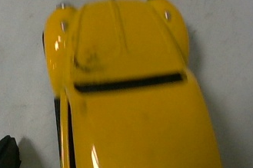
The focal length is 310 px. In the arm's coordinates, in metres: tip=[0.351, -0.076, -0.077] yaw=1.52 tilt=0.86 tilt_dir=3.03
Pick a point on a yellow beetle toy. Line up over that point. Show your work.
Yellow beetle toy: at (134, 122)
Spot straight below the gripper: (126, 140)
Error right in the image ≈ -0.001 m
Error up in the image ≈ 0.002 m
Image right, in the arm's axes = (cos(yaw), sin(yaw)) = (cos(1.52), sin(1.52)) = (0.051, 0.999)
Image up, in the arm's axes = (-sin(yaw), cos(yaw)) = (-0.999, 0.051)
Move = error right · image right + error up · image up = -0.001 · (0.051, 0.999) + 0.002 · (-0.999, 0.051) = (-0.002, -0.001) m
New position = tip + move = (0.351, -0.076) + (-0.002, -0.001) = (0.349, -0.077) m
Distance to move = √((-0.002)² + (-0.001)²) = 0.002 m
Already lined up (within 0.02 m)? 0.002 < 0.02, so yes
